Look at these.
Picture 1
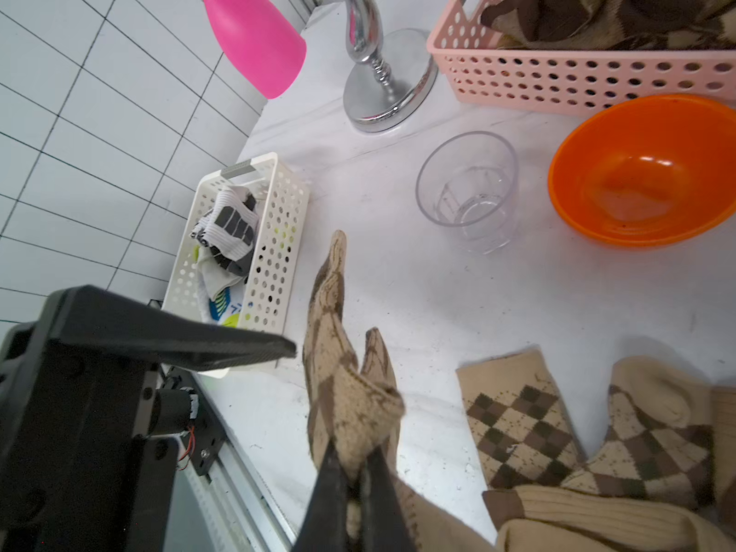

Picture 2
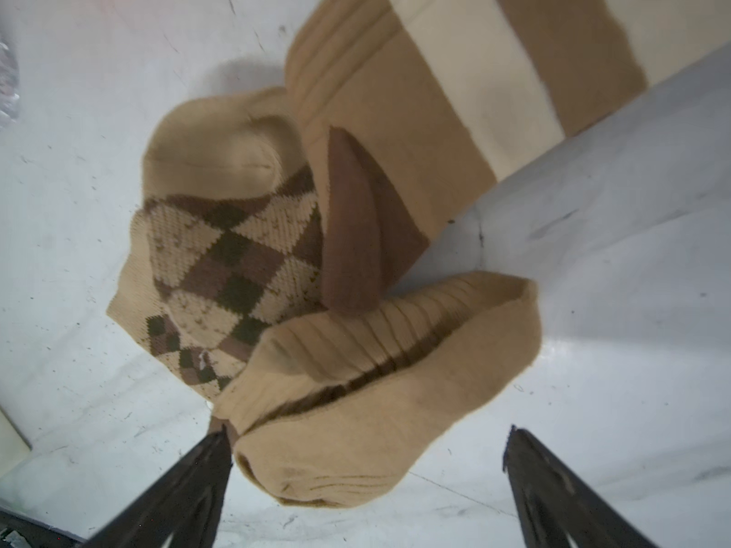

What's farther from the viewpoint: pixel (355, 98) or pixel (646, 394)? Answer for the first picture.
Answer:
pixel (355, 98)
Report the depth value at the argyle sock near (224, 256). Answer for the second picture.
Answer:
about 11 centimetres
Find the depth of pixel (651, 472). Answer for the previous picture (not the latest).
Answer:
about 21 centimetres
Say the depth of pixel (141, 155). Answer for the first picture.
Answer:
about 58 centimetres
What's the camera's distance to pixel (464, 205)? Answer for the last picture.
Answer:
about 10 centimetres
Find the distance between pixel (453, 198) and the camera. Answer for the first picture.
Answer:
about 33 centimetres
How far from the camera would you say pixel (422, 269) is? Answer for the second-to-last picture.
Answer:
about 36 centimetres
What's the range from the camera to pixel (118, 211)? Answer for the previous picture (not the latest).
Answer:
about 58 centimetres
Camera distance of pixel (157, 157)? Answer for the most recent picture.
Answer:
about 11 centimetres
